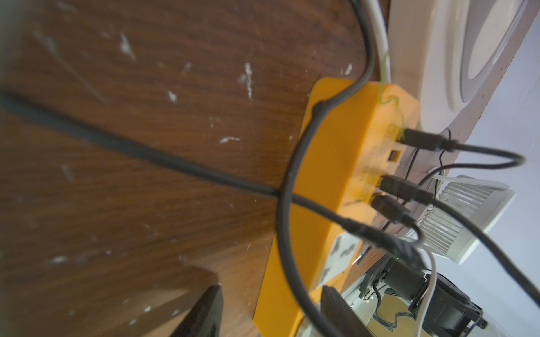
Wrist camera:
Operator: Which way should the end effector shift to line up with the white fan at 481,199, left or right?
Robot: right
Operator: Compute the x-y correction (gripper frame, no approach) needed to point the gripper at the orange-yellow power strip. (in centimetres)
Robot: right by 4 centimetres and up by 6 centimetres
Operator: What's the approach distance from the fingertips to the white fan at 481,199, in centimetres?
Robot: about 16 centimetres
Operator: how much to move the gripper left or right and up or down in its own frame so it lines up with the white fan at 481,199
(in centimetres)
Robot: right by 30 centimetres and down by 5 centimetres
